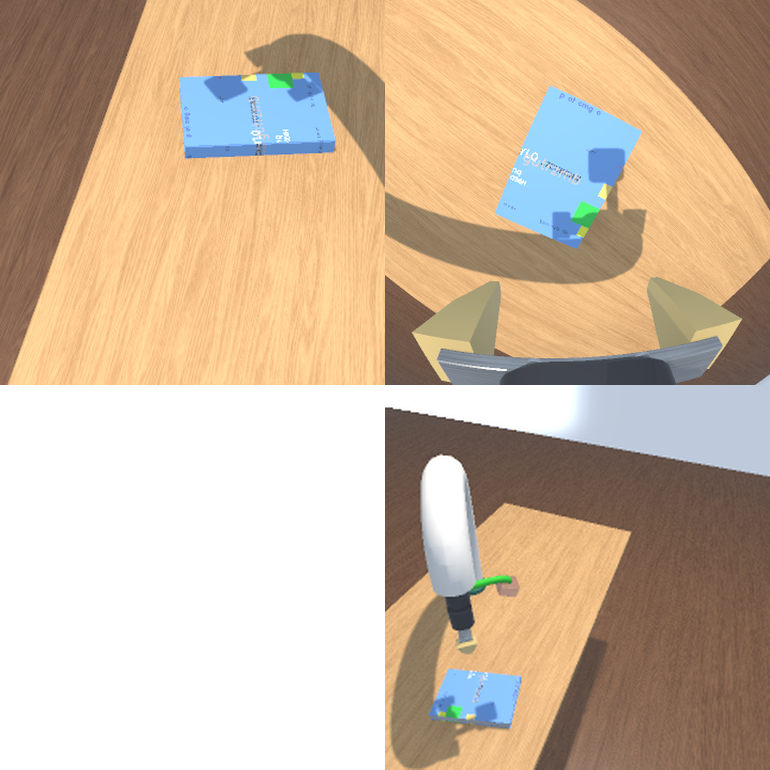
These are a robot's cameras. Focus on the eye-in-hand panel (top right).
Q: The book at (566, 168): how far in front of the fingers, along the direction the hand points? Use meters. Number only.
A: 0.219
